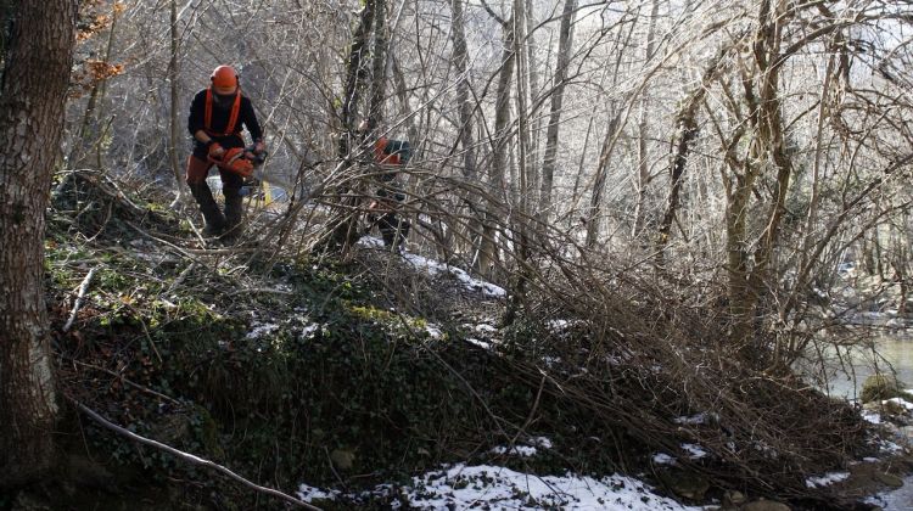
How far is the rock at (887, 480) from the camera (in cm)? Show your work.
Edges: (875, 477), (903, 483)
Physical span ~ 30.0 cm
Apparent span = sqrt((903 - 875)**2 + (483 - 477)**2) = 29 px
Focal length ~ 790 px
Distance = focal length * physical span / apparent span = 790 * 30.0 / 29 = 817.2 cm
